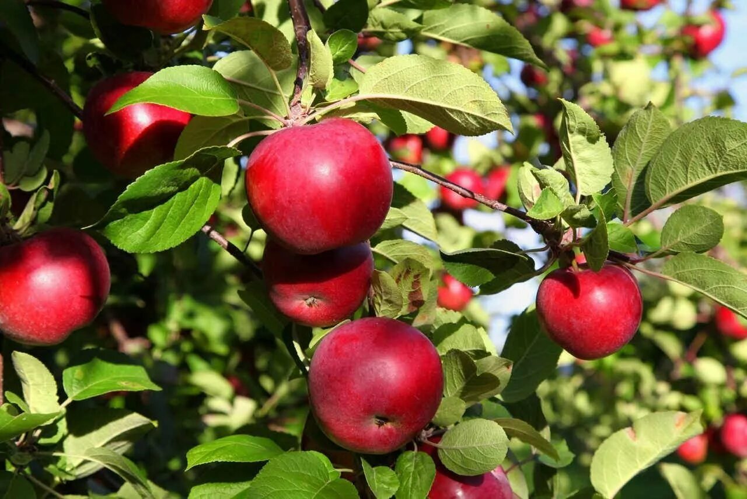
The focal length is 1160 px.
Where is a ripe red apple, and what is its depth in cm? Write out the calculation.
Pixel: (320, 184)
Endpoints: (247, 192), (391, 179)
Size in pixels = sqrt((391 - 247)^2 + (192 - 179)^2) = 145 px
Real size: about 7.5 cm
Distance from the camera = focal length * real size / size in pixels = 1160 * 7.5 / 145 = 60.0 cm
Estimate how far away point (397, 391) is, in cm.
61.4
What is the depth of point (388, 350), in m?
0.62
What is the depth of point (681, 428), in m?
0.79
